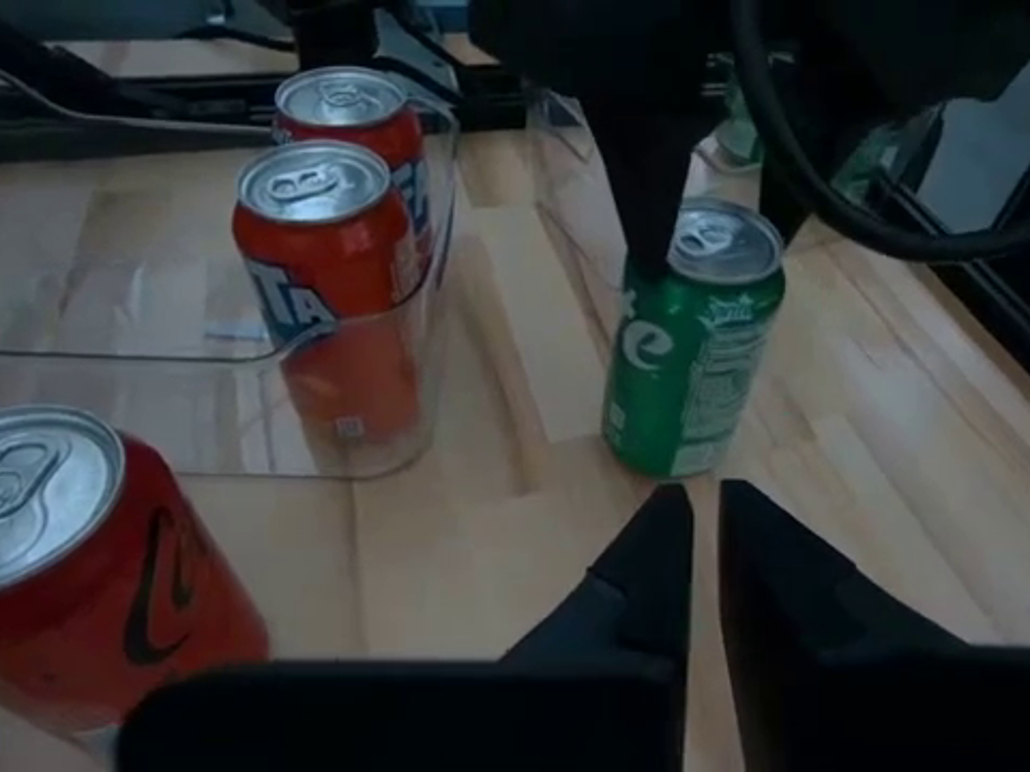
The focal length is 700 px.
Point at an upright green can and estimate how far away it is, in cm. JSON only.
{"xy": [692, 339], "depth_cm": 26.9}
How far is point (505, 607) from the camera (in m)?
0.291
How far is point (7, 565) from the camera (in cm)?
15.8
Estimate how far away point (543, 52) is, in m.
0.175
